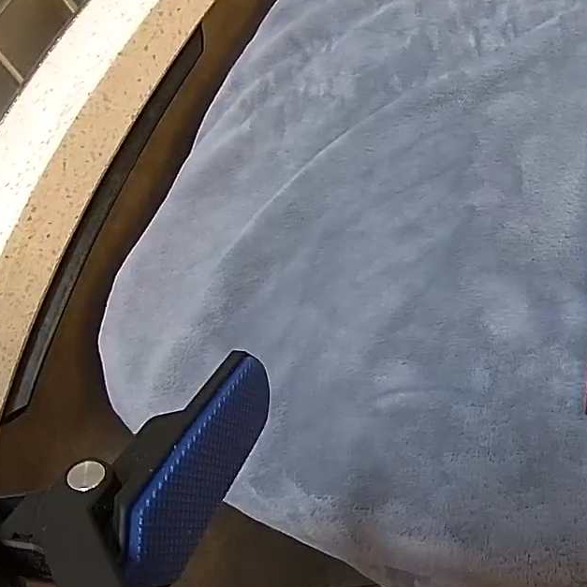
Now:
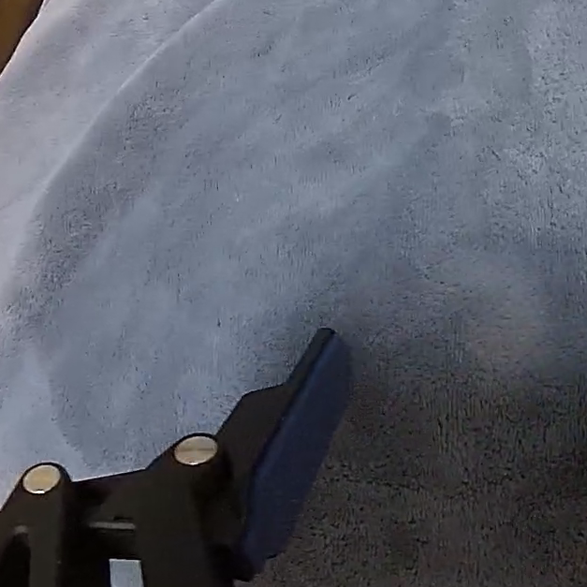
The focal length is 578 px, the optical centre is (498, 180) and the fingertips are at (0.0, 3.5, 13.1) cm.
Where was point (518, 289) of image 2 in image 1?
[514, 293]
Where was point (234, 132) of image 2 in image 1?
[352, 220]
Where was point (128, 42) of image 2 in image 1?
[275, 167]
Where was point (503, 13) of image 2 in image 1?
[506, 145]
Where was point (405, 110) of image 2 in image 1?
[452, 204]
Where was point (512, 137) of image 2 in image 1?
[511, 215]
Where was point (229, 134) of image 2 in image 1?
[349, 221]
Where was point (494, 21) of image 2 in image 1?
[501, 150]
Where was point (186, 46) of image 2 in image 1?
[318, 170]
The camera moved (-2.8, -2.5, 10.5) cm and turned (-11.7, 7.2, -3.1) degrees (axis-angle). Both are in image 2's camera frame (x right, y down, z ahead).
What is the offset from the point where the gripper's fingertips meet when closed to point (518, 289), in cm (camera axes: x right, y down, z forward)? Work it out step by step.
In image 1: (514, 293)
Lens distortion: small
Without the rotation = (514, 293) rotated by (11.7, -7.2, 3.1) degrees = (438, 172)
Shift in y = 172 - 289 = -117 px
Pixels from centre = 172 - 180 = -8 px
Depth = (focal length · move down - pixels from centre · move ahead) / shift = (578 · (-2.5) - (-8) · 10.5) / (-117) = (-1445 - (-84)) / (-117) = -1361 / (-117) = 11.6 cm
Right of the camera = (x - centre x) · depth / focal length = (518 - 498) · 11.6 / 578 = 0.4 cm
Down from the camera = (y - centre y) · depth / focal length = (289 - 180) · 11.6 / 578 = 2.2 cm
Offset = (right, down, depth) - fingertips = (0.4, 2.2, 11.6) - (0.0, 3.5, 13.1) = (0.4, -1.3, -1.5) cm
Between the fingers? maybe
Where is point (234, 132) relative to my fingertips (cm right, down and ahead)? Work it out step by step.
In image 1: (352, 220)
Lens distortion: too large to triangulate
Depth ≈ 14.1 cm
Right of the camera ≈ -7.0 cm
Down from the camera ≈ -1.3 cm
Offset = (right, down, depth) - fingertips = (-7.0, -1.3, 14.1) - (0.0, 3.5, 13.1) = (-7.0, -4.8, 1.0) cm
Between the fingers? no
